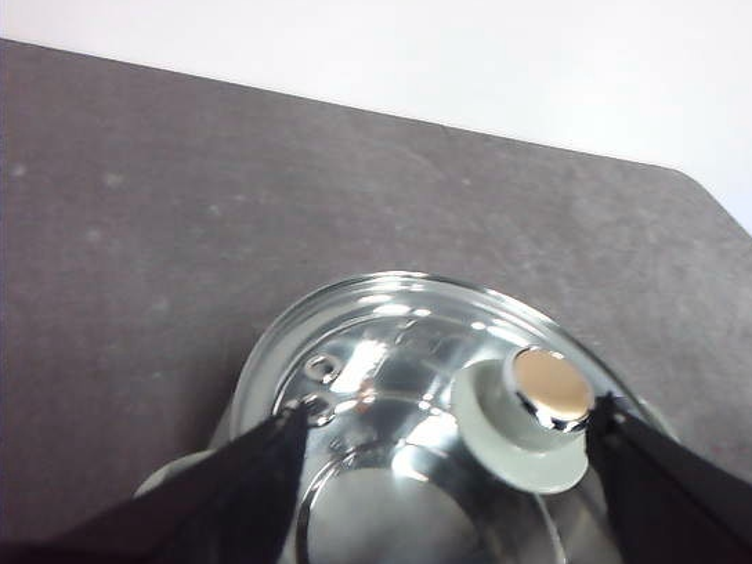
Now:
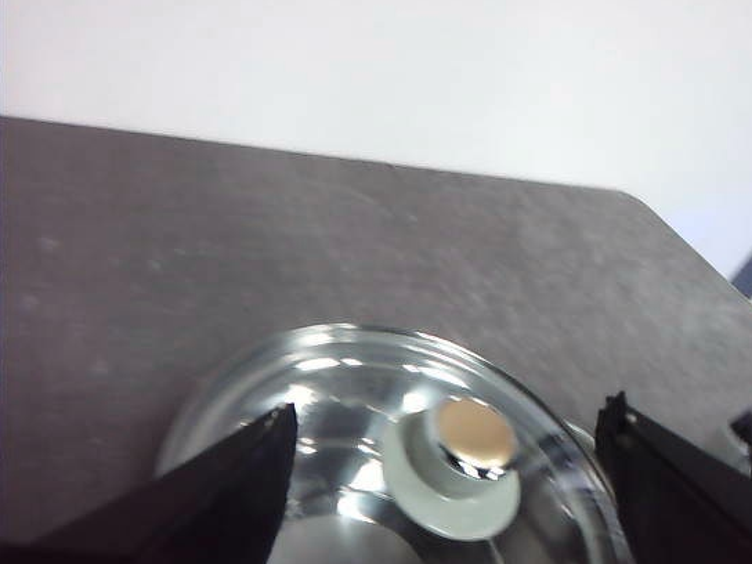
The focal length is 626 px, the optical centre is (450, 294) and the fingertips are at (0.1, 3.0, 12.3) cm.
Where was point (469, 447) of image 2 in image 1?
[547, 397]
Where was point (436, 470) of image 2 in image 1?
[510, 417]
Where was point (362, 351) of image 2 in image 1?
[430, 303]
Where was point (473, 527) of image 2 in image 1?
[541, 481]
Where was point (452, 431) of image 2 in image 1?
[530, 379]
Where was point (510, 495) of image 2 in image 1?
[580, 453]
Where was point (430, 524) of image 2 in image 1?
[500, 472]
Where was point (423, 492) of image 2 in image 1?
[495, 440]
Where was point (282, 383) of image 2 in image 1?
[351, 327]
